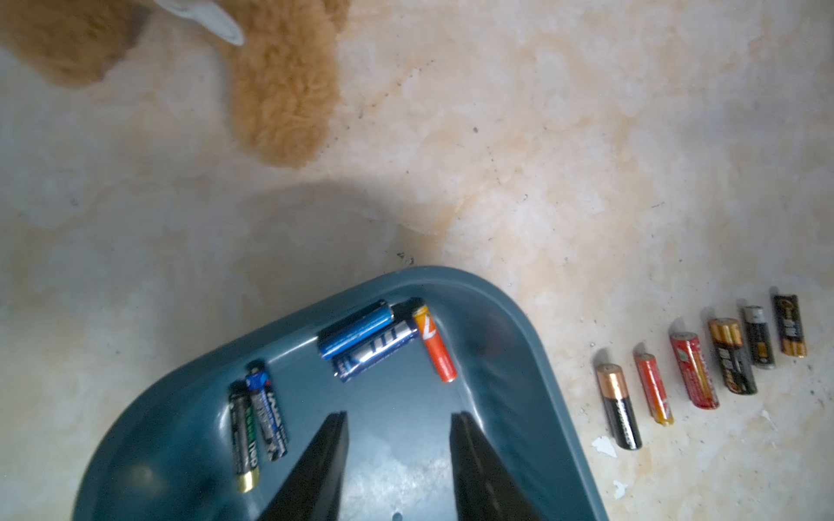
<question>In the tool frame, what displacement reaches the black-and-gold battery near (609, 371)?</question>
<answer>You'd move 5.0 inches right, 2.1 inches down and 2.9 inches forward.</answer>
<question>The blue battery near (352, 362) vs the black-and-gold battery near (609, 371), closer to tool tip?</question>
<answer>My pick is the blue battery.</answer>
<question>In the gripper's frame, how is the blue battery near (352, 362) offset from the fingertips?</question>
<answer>The hand-frame displacement from the fingertips to the blue battery near (352, 362) is 1.1 inches left, 0.9 inches down and 1.9 inches forward.</answer>
